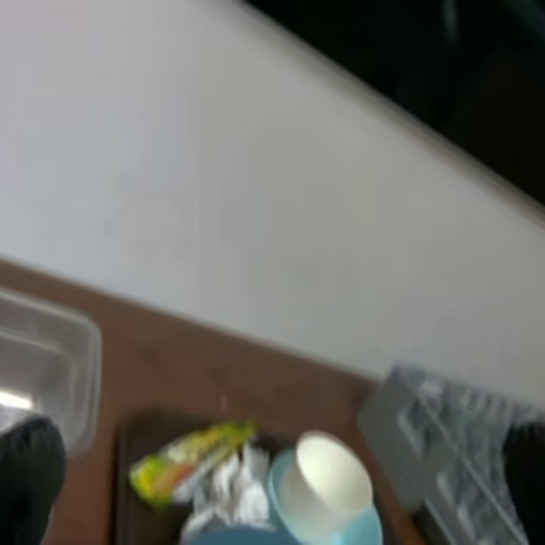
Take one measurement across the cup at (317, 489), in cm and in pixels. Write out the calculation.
True size ≈ 8.3 cm
Edge pixels: (286, 520), (354, 453)
Size in the image = √((354 − 286)² + (520 − 453)²) = 95 px
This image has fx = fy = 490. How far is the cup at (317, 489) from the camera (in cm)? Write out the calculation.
Distance = focal length × true size / size in the image = 490 × 8.3 / 95 = 42.8 cm
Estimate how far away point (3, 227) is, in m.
0.559
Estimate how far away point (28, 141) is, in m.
0.520
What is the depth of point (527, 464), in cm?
9.0
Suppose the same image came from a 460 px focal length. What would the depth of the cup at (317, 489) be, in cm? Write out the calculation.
Distance = focal length × true size / size in the image = 460 × 8.3 / 95 = 40.2 cm
